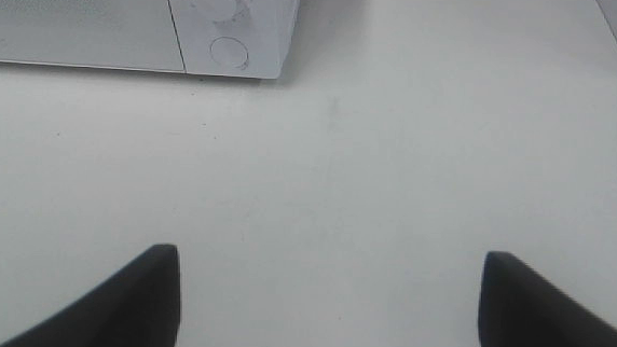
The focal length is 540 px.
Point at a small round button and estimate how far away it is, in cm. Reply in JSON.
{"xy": [229, 52], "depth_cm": 49.4}
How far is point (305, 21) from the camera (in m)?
0.61
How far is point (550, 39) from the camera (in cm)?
58.0
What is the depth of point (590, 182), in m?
0.45
